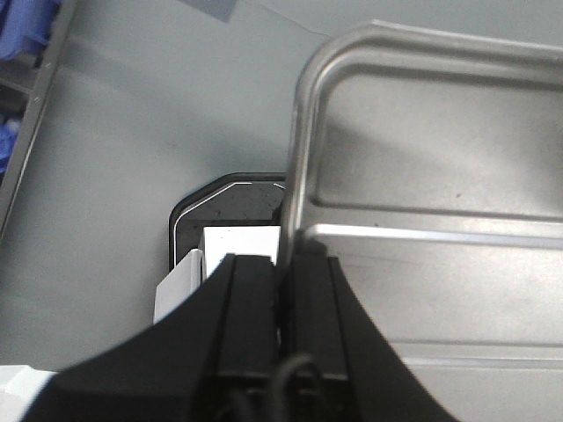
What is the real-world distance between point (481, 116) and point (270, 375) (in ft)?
0.361

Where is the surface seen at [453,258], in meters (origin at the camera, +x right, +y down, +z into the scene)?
(0.060, 0.022, 0.143)

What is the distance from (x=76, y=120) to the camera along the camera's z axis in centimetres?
90.0

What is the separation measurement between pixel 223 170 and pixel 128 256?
31.1cm

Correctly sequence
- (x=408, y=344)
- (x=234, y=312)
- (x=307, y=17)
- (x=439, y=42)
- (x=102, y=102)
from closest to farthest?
(x=234, y=312)
(x=439, y=42)
(x=408, y=344)
(x=102, y=102)
(x=307, y=17)

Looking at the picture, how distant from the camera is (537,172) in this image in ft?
0.496

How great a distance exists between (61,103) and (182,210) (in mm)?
347

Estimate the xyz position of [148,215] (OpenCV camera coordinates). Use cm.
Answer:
(-28.2, 5.3, 100.3)

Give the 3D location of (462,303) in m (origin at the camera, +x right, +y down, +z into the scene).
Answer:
(0.064, 0.037, 0.147)

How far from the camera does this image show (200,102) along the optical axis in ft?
3.042

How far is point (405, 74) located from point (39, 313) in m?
1.070

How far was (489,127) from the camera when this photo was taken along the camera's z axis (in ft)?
0.475

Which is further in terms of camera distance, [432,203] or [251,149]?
[251,149]

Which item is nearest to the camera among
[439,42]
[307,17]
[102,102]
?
[439,42]

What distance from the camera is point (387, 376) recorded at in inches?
2.94

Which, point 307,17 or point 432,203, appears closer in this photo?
point 432,203

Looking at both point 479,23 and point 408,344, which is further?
point 479,23

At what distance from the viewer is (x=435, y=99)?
0.140 metres

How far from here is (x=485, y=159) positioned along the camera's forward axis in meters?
0.147

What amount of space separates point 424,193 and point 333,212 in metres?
0.032

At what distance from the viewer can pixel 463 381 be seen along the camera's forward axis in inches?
6.83

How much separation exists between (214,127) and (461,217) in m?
0.846

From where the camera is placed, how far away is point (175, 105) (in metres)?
0.909
